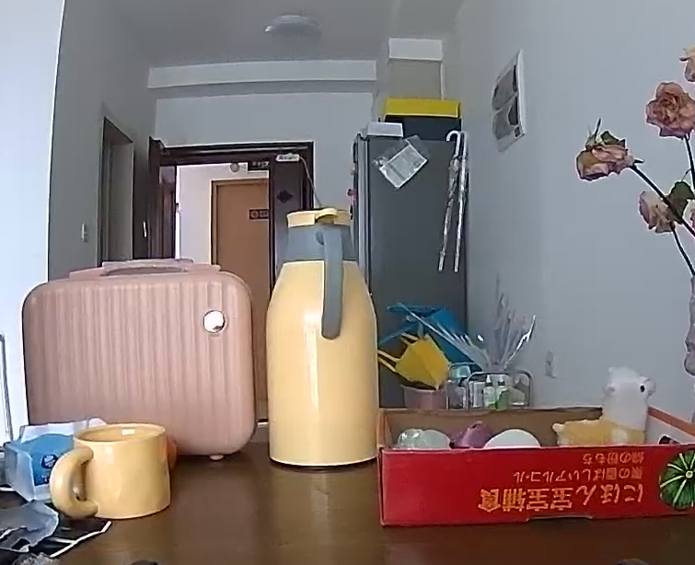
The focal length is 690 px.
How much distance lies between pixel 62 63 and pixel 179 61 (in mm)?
1857

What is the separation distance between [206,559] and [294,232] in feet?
1.468

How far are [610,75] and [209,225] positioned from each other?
13.165ft

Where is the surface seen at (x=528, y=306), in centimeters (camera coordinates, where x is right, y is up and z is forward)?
(68.3, -8.3, 254.8)

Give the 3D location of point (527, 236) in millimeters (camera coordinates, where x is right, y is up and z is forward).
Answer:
(675, 182, 2544)

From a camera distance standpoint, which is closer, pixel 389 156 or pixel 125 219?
pixel 389 156

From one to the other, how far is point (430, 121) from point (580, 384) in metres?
2.028

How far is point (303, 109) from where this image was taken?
512.6cm

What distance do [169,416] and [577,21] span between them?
1798mm

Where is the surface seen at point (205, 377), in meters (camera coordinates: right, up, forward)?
(-0.177, -0.115, 0.840)

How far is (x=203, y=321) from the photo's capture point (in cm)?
84.3

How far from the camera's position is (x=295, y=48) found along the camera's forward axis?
462.1 cm

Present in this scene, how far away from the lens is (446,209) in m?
3.529

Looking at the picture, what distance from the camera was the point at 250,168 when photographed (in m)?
5.360

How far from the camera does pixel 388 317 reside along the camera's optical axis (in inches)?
135.02

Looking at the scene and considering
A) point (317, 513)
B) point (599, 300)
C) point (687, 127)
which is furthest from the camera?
point (599, 300)

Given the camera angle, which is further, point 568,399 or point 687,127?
point 568,399

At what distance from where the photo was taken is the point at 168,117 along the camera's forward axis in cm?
505.8

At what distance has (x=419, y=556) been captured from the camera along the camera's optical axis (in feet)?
1.665

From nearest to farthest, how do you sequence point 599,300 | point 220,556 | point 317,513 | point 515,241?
point 220,556, point 317,513, point 599,300, point 515,241

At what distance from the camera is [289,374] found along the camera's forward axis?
0.819 meters

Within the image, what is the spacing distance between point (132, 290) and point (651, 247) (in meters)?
1.257

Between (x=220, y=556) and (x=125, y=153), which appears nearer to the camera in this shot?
(x=220, y=556)
